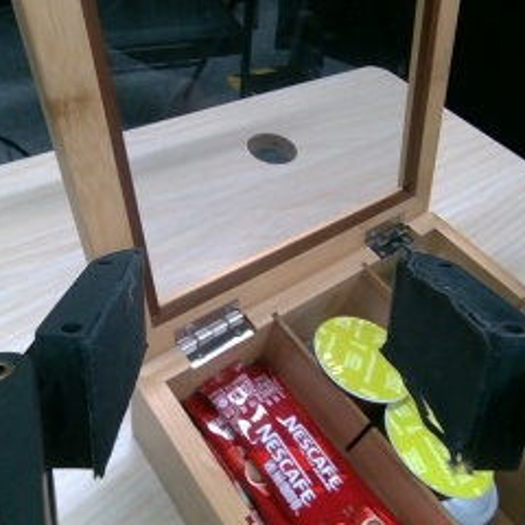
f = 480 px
Width of the hinge seen at (222,329) please.
Maybe 18 mm.

What length does the hinge seen at (222,329) have?
38 mm.

